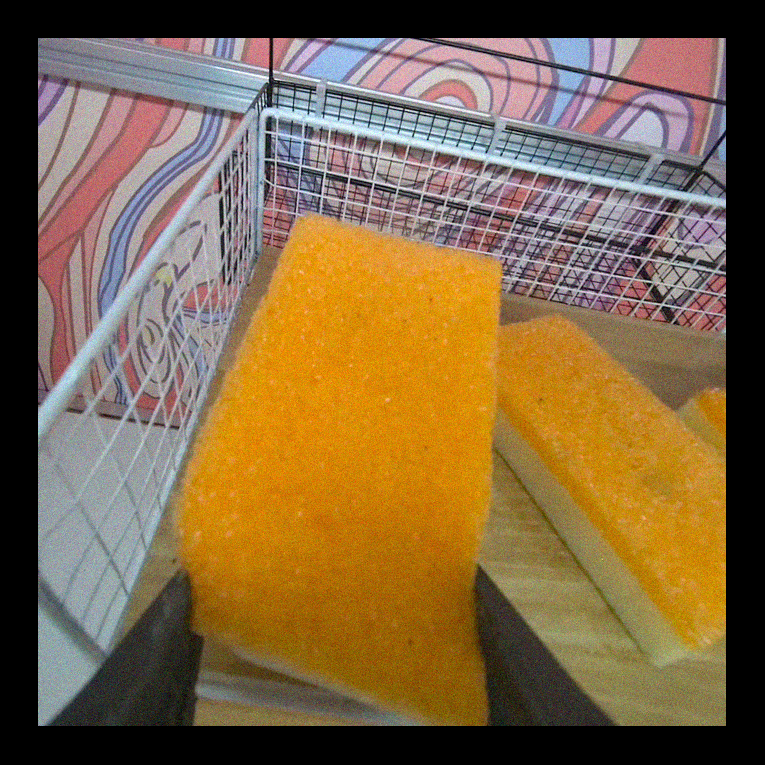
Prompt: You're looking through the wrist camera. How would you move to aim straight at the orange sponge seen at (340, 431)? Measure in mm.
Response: 3 right, 32 up

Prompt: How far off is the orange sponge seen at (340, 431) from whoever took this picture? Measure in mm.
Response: 89

